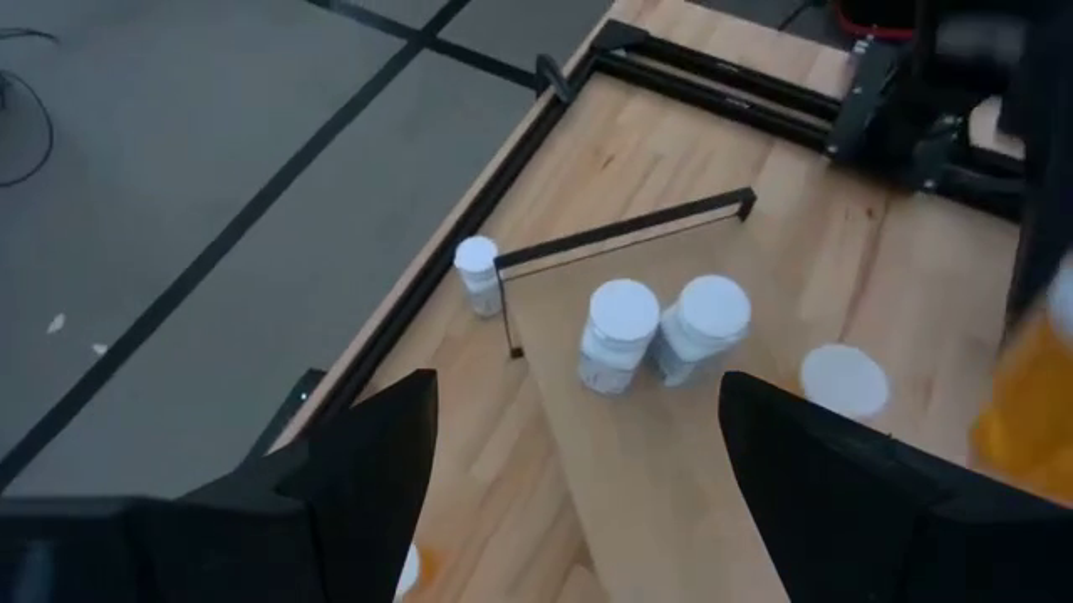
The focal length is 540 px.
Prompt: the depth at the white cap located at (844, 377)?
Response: Around 29.9cm

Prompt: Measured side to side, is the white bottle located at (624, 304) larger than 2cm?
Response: Yes

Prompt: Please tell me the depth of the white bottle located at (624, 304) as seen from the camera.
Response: Around 30.6cm

